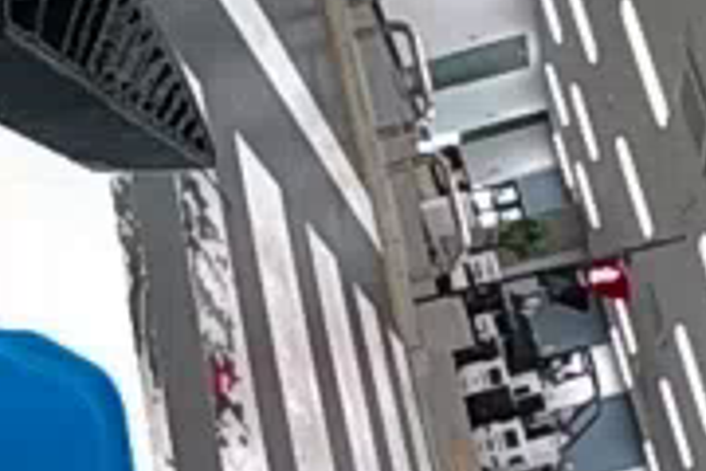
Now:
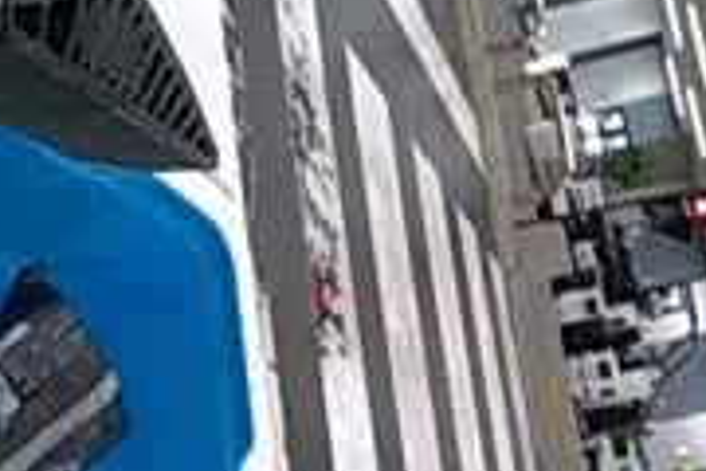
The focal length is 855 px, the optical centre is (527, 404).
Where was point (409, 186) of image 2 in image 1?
[305, 268]
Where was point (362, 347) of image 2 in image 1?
[263, 433]
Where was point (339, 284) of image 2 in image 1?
[236, 372]
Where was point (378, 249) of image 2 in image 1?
[276, 333]
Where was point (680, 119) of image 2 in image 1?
[570, 191]
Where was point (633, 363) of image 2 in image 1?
[539, 429]
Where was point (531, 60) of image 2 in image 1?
[422, 140]
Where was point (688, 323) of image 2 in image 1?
[590, 387]
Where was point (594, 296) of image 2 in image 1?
[496, 366]
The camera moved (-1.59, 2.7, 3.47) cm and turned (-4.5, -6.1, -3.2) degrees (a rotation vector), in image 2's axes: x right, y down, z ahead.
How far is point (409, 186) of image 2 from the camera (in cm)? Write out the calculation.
Match in image 1: (305, 268)
Lens distortion: small
Corrected for the turn = (305, 268) rotated by (4.5, 6.1, 3.2) degrees = (407, 192)
Shift in y = 192 − 186 = 6 px, too small to triangulate
Estimated depth ≈ 437.5 cm
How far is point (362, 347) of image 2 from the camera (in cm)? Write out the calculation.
Match in image 1: (263, 433)
Lens distortion: small
Corrected for the turn = (263, 433) rotated by (4.5, 6.1, 3.2) degrees = (360, 354)
Shift in y = 354 − 347 = 7 px, too small to triangulate
Estimated depth ≈ 317.4 cm
